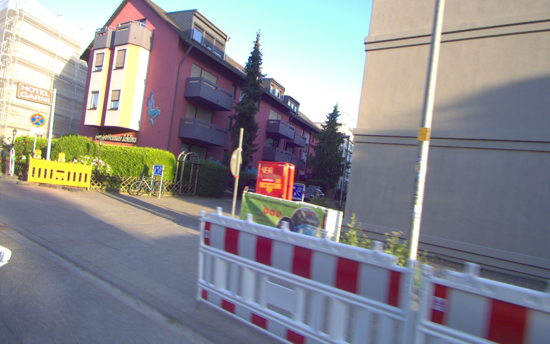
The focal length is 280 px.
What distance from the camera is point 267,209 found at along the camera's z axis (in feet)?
19.2

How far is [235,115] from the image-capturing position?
2318 centimetres

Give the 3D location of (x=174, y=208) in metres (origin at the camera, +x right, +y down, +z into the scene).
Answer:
(-4.03, 1.11, 11.18)

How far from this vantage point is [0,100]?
91.4ft

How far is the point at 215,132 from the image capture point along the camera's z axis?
20681 millimetres

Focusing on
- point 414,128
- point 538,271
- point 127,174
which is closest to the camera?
point 538,271

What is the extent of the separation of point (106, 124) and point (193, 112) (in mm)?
6059

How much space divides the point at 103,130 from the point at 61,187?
1239cm

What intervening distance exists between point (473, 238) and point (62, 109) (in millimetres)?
39577

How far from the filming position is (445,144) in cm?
782

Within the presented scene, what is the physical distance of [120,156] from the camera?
15.2 meters

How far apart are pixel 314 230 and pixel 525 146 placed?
601 centimetres

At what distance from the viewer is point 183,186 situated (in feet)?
51.1

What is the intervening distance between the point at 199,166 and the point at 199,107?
22.4 feet

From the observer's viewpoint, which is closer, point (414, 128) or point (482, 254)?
point (482, 254)

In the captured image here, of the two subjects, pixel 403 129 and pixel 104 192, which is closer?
pixel 403 129

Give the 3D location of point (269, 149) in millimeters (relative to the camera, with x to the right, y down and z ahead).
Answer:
(-719, -2971, 29168)

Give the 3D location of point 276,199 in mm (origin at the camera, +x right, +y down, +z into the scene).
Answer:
(1, 414, 6174)

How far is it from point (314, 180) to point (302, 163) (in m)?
3.37

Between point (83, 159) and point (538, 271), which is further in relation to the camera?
point (83, 159)

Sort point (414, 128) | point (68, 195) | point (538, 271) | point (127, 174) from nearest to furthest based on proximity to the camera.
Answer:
point (538, 271), point (414, 128), point (68, 195), point (127, 174)

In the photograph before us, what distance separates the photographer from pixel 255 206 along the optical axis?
598 centimetres

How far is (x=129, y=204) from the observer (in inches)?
416
